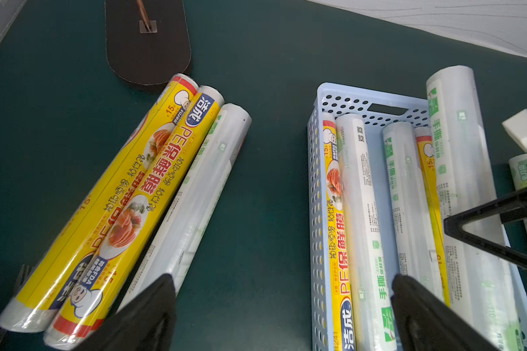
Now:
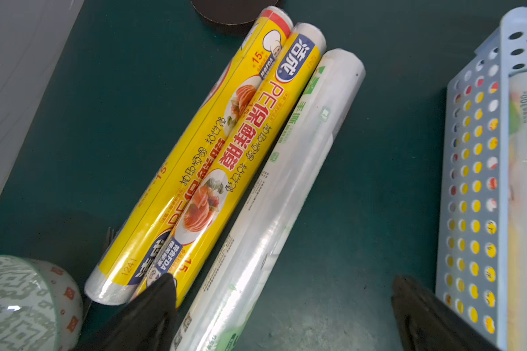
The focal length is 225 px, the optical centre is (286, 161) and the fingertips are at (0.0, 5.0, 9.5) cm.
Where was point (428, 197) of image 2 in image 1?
[302, 197]
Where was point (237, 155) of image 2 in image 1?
[156, 182]
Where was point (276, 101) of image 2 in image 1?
[187, 140]
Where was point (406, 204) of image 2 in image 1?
[288, 204]
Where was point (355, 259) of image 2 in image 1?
[255, 250]
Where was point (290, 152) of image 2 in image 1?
[199, 175]
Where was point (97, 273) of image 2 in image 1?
[14, 304]
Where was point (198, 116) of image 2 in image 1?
[120, 155]
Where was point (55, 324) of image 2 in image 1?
out of view
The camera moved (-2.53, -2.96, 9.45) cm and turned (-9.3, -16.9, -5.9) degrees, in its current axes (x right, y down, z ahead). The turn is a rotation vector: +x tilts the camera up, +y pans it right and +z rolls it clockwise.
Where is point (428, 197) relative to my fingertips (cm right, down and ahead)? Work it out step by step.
Match in image 1: (302, 197)
Lens distortion: small
With the camera's turn undone = (302, 197) rotated by (9.3, 16.9, 5.9) degrees = (369, 166)
Shift in x = 369 − 428 = -59 px
Pixels from centre = 369 − 286 = 83 px
Depth = (focal length × move right − pixels from centre × move ahead) ÷ shift = (225 × (-2.53) − 83 × 9.45) ÷ (-59) = (-569.25 − 784.35) ÷ (-59) = -1353.6 ÷ (-59) = 22.9 cm
Right of the camera ≈ 14.5 cm
Down from the camera ≈ 3.5 cm
Offset = (right, down, depth) − fingertips = (14.5, 3.5, 22.9) − (0.0, 5.0, 9.5) = (14.5, -1.5, 13.4) cm
Would closing now pinch that exact spot? no
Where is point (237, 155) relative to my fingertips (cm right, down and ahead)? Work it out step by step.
Match in image 1: (156, 182)
Lens distortion: small, but non-square pixels can throw off triangulation
Estimated depth ≈ 20.4 cm
Right of the camera = (x − centre x) × depth ÷ focal length = (237 − 286) × 20.4 ÷ 225 = -4.4 cm
Down from the camera = (y − centre y) × depth ÷ focal length = (155 − 161) × 20.4 ÷ 225 = -0.5 cm
Offset = (right, down, depth) − fingertips = (-4.4, -0.5, 20.4) − (0.0, 5.0, 9.5) = (-4.4, -5.5, 10.9) cm
Would closing now pinch that exact spot? no
